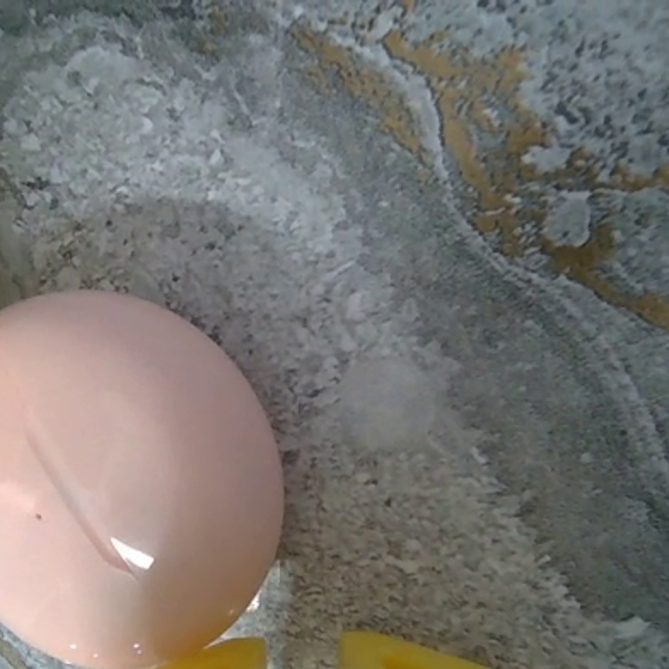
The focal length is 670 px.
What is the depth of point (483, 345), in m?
0.076
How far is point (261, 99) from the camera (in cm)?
7.8
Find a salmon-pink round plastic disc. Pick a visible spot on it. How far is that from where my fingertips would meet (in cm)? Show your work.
Where the fingertips would meet: at (303, 662), depth ≈ 9.4 cm
Salmon-pink round plastic disc: at (98, 495), depth ≈ 7.3 cm
Ahead = object depth − fingertip depth = 7.3 − 9.4 = -2.1 cm
Right of the fingertips ≈ -2.3 cm
Down from the fingertips ≈ -2.6 cm
Total distance = √(ahead² + right² + down²) = √((-2.1)² + (-2.3)² + (-2.6)²) = 4.1 cm
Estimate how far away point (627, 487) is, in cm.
7.5
